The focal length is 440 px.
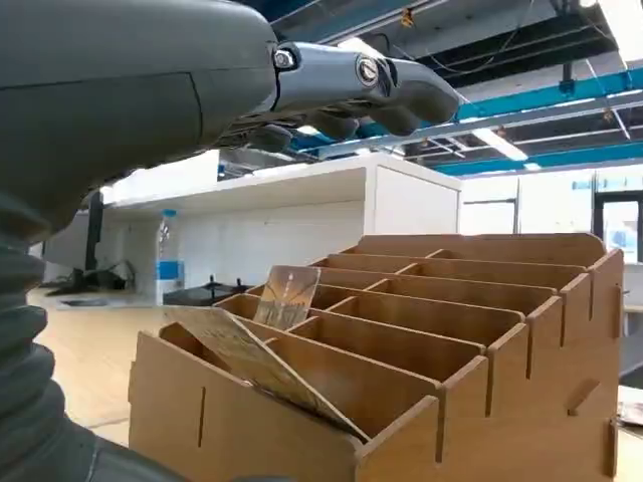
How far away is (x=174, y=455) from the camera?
0.20 m

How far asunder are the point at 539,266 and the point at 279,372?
0.480 feet

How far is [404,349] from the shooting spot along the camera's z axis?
0.581 feet

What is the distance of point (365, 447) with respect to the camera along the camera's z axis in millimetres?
114

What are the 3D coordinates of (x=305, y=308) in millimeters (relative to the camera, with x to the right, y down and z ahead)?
(-8, 36, 231)

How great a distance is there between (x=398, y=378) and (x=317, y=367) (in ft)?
0.15

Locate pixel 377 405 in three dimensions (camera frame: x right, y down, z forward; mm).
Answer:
(20, 59, 156)

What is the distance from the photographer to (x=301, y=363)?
0.627ft

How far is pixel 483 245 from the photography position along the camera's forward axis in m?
0.26

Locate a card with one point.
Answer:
(248,356)

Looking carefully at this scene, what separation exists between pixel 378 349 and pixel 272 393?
0.185 ft

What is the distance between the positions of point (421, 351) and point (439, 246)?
130 millimetres

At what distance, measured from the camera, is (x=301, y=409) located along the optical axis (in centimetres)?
13.9

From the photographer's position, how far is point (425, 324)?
0.20 m

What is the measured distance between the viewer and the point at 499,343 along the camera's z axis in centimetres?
14.5
